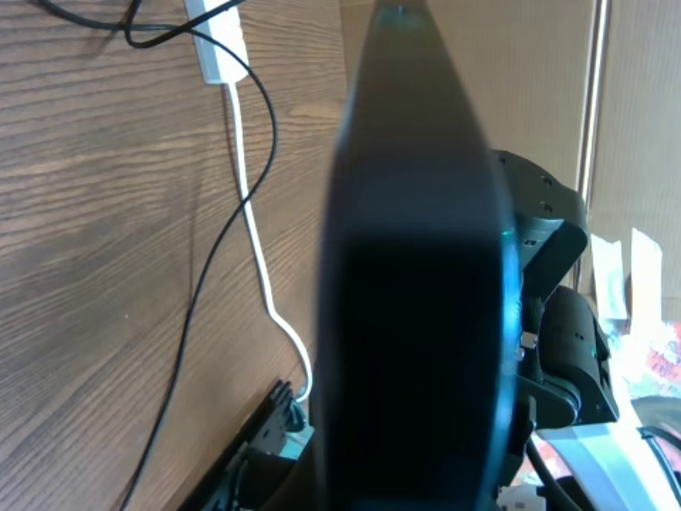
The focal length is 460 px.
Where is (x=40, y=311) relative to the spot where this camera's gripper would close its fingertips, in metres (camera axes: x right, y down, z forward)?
(-0.222, 0.007, 0.250)

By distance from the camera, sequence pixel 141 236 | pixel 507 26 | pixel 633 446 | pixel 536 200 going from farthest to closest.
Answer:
pixel 507 26 → pixel 141 236 → pixel 633 446 → pixel 536 200

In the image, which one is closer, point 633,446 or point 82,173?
point 633,446

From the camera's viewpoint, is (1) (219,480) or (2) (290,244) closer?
(1) (219,480)

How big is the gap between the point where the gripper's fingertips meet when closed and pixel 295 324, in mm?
636

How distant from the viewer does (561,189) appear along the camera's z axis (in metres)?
0.239

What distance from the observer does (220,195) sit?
21.11 inches

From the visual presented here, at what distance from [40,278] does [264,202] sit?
1.036 feet

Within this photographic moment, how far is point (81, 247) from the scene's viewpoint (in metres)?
0.374

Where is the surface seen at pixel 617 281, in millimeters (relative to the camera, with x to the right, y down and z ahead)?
(541, 51, 862)

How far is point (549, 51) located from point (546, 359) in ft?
2.262

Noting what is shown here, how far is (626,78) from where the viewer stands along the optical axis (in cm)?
73.4

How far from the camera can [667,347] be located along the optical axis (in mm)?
883

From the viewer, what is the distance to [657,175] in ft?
2.522

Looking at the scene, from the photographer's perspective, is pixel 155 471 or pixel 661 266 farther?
pixel 661 266

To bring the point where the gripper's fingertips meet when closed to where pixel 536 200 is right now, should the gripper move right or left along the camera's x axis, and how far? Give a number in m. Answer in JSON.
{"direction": "right", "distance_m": 0.093}

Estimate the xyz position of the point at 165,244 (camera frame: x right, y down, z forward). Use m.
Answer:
(-0.169, -0.010, 0.459)

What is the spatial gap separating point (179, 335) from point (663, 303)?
871 mm

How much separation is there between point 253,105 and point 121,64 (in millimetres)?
202

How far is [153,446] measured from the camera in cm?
45.4

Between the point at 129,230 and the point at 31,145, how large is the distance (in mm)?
104

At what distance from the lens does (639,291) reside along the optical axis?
0.856 m

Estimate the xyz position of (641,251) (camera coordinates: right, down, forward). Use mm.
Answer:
(566, -7, 826)

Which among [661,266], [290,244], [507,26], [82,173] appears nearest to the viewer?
[82,173]

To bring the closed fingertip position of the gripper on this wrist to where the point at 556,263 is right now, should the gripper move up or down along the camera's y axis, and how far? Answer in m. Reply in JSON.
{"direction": "up", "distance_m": 0.030}

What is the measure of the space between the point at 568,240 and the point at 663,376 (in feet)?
3.037

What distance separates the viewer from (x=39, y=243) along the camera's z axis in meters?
0.343
